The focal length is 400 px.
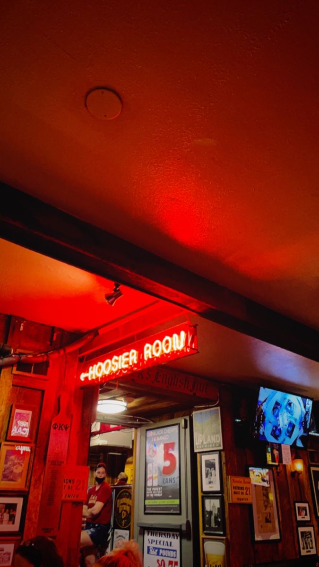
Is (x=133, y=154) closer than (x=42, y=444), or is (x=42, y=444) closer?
(x=133, y=154)

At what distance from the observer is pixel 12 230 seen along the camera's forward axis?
7.57 feet

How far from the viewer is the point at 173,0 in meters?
1.44

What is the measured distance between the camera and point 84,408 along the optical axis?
13.9 feet

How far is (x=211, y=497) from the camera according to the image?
19.2 ft

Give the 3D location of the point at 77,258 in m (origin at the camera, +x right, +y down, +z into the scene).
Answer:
(-0.53, -0.16, 2.58)

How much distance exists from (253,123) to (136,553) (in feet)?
9.06

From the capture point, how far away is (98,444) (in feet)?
29.4

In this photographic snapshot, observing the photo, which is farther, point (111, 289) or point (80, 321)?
point (80, 321)

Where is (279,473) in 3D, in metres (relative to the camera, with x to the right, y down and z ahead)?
(1.98, 3.15, 6.59)

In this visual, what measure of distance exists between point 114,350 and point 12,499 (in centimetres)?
151

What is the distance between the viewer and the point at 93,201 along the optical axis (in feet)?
8.02

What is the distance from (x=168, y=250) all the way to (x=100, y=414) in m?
4.96

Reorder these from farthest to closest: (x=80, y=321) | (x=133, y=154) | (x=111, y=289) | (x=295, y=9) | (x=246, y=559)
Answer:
1. (x=246, y=559)
2. (x=80, y=321)
3. (x=111, y=289)
4. (x=133, y=154)
5. (x=295, y=9)

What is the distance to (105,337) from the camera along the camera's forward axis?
4.14 m

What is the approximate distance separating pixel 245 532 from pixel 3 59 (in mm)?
6261

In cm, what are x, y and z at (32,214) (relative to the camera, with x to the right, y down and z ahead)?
(-75, -41, 234)

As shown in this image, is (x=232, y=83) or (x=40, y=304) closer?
(x=232, y=83)

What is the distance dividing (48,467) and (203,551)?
11.1 ft

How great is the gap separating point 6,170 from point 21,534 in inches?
117

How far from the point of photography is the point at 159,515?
6.54m

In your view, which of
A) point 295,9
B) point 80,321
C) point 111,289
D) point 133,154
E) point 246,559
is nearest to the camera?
point 295,9

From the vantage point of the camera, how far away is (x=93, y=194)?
7.86 ft
